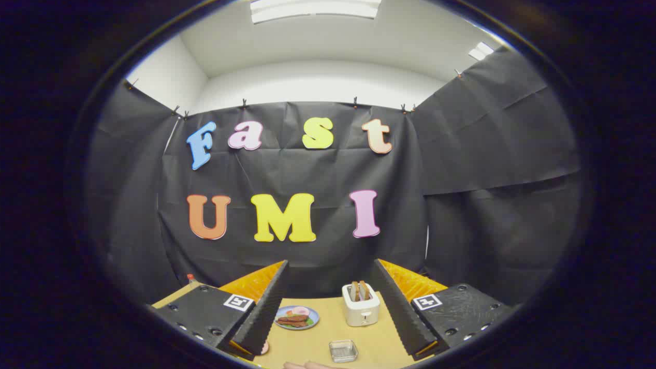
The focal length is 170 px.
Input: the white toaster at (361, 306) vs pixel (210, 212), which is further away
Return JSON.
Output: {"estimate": "pixel (210, 212)"}
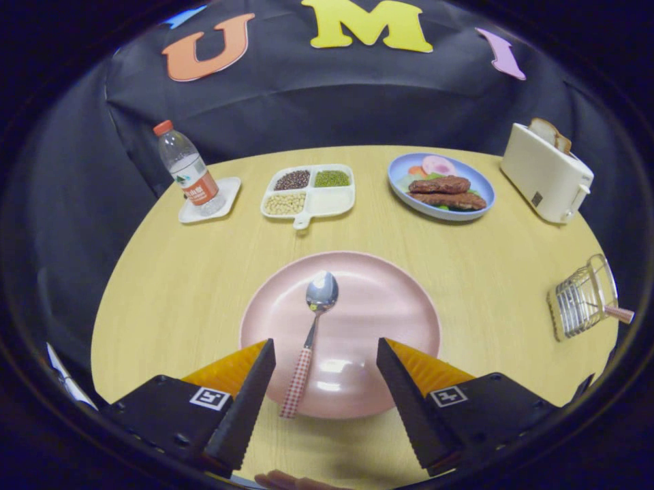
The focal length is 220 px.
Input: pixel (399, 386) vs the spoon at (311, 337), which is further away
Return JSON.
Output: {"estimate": "spoon at (311, 337)"}
